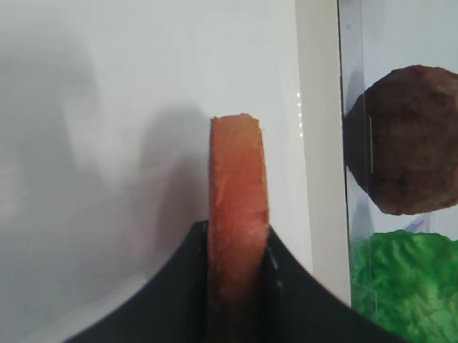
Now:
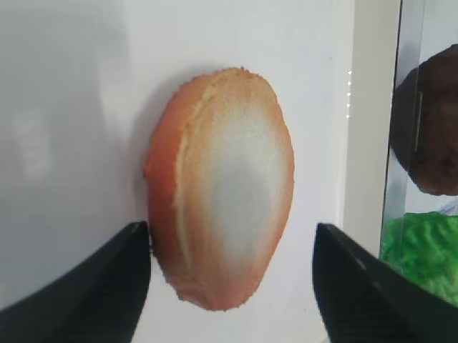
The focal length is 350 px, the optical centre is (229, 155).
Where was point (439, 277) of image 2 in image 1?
[413, 296]
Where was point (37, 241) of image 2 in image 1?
out of view
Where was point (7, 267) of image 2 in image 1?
out of view
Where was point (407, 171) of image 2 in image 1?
[367, 193]
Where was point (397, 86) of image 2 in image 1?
[346, 112]
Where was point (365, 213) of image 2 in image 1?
[331, 237]
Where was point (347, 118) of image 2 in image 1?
[303, 146]
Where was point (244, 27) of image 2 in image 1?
[188, 68]
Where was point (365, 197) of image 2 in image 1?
[329, 222]
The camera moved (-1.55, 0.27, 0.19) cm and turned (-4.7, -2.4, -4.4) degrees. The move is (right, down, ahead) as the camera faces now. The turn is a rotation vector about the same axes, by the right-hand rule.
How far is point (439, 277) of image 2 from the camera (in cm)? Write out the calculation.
Match in image 1: (413, 296)
Lens distortion: small
Without the rotation = (413, 296) rotated by (4.7, 2.4, 4.4) degrees = (416, 280)
Disparity in x = 416 - 439 = -23 px
Pixels from centre = 416 - 229 = 187 px
Depth = (focal length · move right - pixels from centre · move ahead) / disparity = (350 · (-1.55) - 187 · 0.19) / (-23) = (-542.5 - 35.53) / (-23) = -578.03 / (-23) = 25.1 cm
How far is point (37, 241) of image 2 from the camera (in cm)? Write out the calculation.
Match in image 1: out of view, so can't triangulate
Estimated depth ≈ 12.9 cm
